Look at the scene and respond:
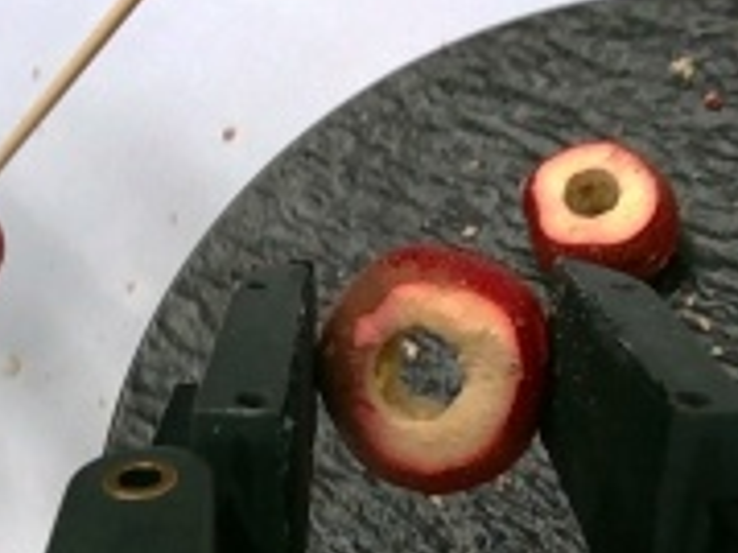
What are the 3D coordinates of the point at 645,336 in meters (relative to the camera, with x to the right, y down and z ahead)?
(0.025, 0.005, 0.081)

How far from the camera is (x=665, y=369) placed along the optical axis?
7.5 centimetres

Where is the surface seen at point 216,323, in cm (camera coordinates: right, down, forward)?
(-3.5, 1.1, 20.7)

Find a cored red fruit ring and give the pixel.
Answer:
[434, 369]

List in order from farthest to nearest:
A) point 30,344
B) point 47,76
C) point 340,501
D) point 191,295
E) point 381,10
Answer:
1. point 47,76
2. point 381,10
3. point 30,344
4. point 191,295
5. point 340,501

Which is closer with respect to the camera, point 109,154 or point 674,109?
point 674,109

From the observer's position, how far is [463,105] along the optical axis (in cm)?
21.7

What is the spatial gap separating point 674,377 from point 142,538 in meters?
0.043

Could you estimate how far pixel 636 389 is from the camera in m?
0.076

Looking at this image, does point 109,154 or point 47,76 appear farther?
point 47,76

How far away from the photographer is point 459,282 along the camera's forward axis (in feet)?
0.278

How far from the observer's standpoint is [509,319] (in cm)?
8.4

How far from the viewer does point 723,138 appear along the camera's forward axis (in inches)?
7.47

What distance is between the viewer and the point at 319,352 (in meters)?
0.092

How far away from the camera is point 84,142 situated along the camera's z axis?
30.1 centimetres

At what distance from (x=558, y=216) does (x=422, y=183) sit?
0.149 feet
